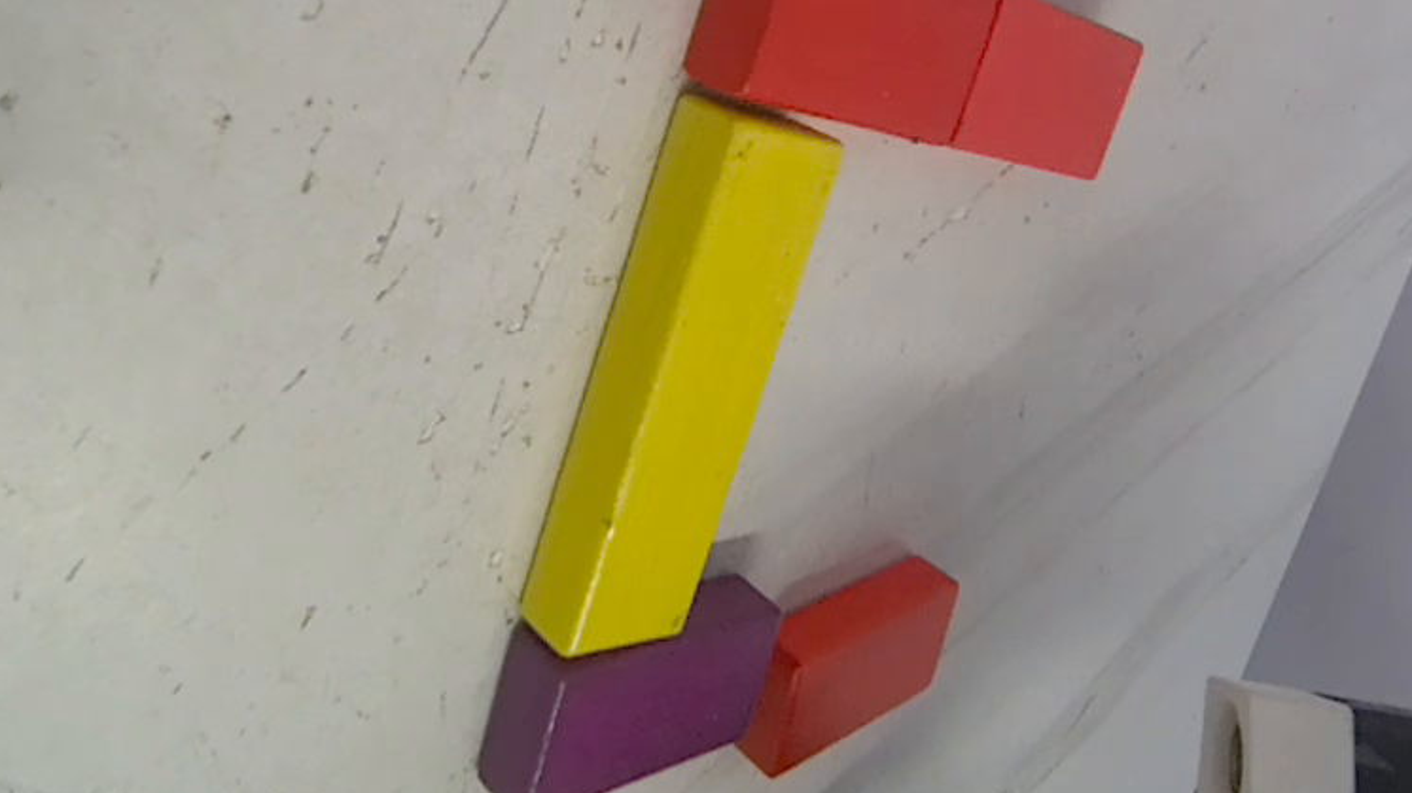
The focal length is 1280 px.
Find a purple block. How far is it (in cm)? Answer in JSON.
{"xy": [606, 718], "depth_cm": 22.4}
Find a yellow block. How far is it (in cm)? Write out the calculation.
Position in the image: (746, 173)
Opposite edges: (584, 653), (765, 115)
Size in pixels = √((765 - 584)² + (653 - 115)²) = 568 px
Real size ≈ 8.9 cm
Depth = focal length × real size / size in pixels = 1280 × 8.9 / 568 = 20.1 cm
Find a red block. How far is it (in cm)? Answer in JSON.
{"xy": [833, 31], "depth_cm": 20.0}
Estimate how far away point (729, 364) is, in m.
0.213
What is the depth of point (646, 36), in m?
0.194
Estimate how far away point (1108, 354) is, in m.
0.349
